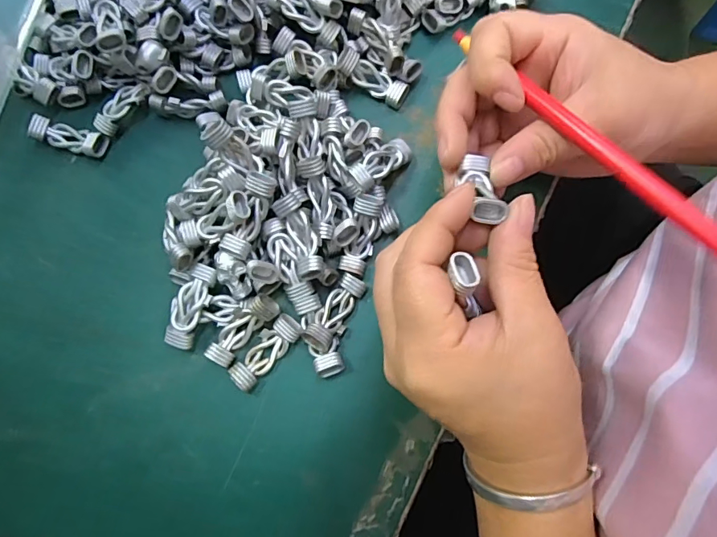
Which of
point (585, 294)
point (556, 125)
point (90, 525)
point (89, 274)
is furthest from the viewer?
point (585, 294)

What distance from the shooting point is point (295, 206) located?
0.240m

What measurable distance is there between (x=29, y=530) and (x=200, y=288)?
14.8 cm

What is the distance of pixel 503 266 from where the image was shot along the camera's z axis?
18.0 centimetres

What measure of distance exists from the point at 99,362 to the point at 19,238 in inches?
3.65

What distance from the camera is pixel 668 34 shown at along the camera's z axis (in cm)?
113.3

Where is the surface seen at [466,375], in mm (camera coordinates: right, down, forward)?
(37, 37, 160)

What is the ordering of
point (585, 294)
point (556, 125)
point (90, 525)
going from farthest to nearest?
point (585, 294) > point (90, 525) > point (556, 125)

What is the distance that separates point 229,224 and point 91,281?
0.096 meters

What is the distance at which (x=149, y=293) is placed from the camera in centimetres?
26.3

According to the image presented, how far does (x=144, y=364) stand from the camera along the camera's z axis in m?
0.255

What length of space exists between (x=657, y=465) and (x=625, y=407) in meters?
0.035

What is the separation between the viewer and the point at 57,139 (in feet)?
0.923

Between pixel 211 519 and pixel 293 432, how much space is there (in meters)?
0.059

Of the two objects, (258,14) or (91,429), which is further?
(258,14)

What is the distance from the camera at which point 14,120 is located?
28.8 centimetres

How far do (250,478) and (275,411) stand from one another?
0.116ft

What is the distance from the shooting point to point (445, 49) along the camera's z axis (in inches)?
11.73

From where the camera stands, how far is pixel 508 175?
0.693 feet

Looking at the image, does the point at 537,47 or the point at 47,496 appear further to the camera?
the point at 47,496

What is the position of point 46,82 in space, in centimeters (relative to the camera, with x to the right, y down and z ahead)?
(-18.7, -11.1, 27.7)

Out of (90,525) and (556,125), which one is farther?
(90,525)

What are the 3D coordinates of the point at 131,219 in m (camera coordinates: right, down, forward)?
(-0.135, -0.029, 0.275)
